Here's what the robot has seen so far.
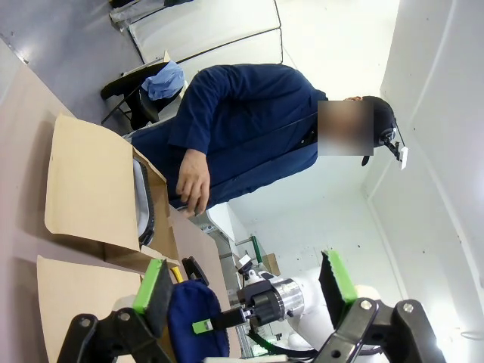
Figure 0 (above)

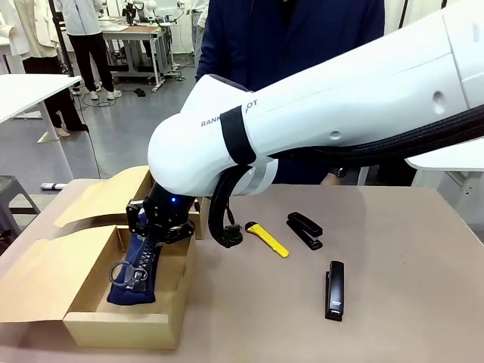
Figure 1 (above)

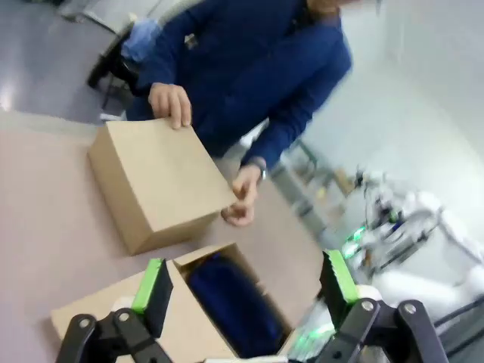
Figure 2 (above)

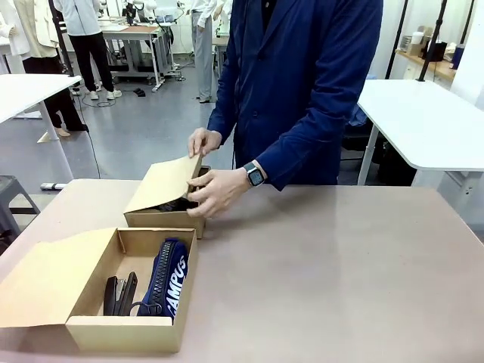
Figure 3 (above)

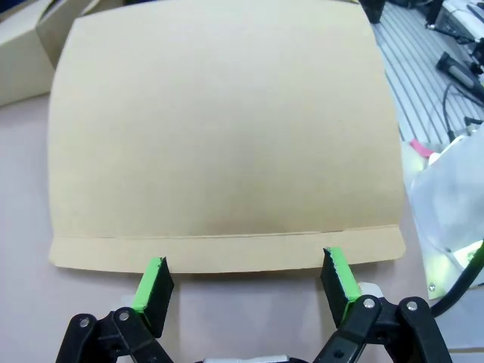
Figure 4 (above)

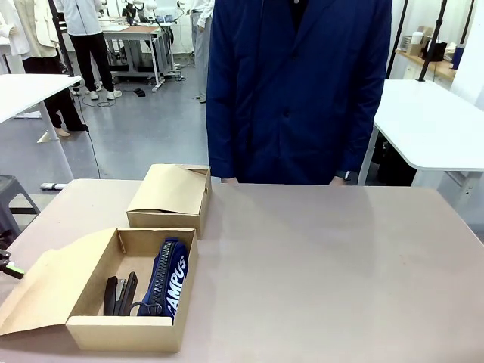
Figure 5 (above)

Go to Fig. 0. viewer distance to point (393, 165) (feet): 9.5
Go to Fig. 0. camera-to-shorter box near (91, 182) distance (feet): 1.4
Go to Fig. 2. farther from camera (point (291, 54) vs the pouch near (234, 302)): point (291, 54)
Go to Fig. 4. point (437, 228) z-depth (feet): 0.9
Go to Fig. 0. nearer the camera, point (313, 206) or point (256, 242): point (256, 242)
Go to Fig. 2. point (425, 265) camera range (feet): 9.1
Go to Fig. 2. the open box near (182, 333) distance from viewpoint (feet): 1.1
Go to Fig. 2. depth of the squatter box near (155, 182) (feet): 1.6
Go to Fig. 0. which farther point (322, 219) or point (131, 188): point (322, 219)
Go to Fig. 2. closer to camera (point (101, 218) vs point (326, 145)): point (101, 218)
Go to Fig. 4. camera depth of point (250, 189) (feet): 0.5
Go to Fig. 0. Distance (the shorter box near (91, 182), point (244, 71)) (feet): 1.7
